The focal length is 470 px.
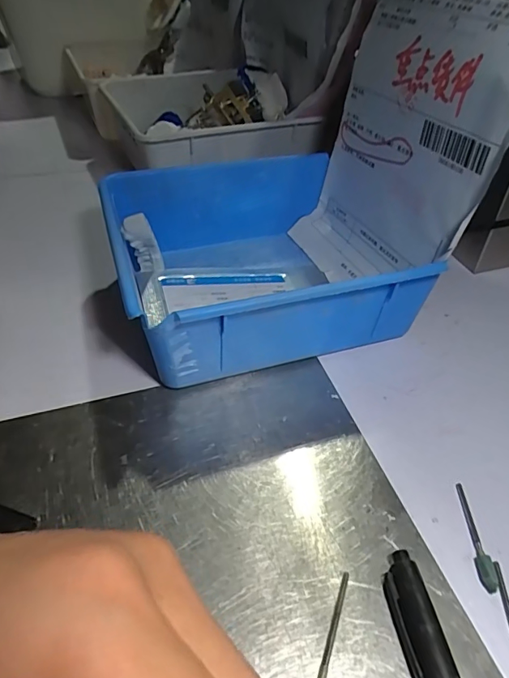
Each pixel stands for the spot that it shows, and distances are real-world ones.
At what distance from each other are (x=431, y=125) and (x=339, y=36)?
0.15 meters

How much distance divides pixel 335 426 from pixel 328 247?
0.15m

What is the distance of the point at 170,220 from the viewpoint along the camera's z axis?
1.072 feet

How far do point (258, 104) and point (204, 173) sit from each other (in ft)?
0.45

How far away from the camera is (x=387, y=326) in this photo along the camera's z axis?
276mm

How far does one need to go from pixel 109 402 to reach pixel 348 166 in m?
0.22

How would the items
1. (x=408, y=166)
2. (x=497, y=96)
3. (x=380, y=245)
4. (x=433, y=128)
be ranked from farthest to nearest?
(x=380, y=245) > (x=408, y=166) > (x=433, y=128) > (x=497, y=96)

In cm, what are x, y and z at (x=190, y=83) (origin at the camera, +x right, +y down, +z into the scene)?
(-6.3, -25.2, 45.5)

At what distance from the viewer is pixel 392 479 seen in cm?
22.4

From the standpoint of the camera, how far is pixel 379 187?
29.9 centimetres

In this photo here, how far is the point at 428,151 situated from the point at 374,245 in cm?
6.9

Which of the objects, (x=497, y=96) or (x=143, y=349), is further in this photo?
(x=143, y=349)

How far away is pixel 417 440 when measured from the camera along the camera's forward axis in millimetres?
241

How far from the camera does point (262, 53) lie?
1.447 feet

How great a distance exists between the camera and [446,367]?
27.9 centimetres

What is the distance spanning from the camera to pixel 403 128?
268 millimetres

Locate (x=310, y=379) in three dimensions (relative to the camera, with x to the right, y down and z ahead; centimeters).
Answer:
(3.2, 2.3, 26.6)

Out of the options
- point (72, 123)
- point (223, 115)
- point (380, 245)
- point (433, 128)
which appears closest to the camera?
point (433, 128)

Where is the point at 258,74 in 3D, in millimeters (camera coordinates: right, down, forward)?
(3, -234, 407)

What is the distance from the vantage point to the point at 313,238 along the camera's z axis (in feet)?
1.16

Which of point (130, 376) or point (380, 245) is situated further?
point (380, 245)

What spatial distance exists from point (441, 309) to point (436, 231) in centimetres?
7.4
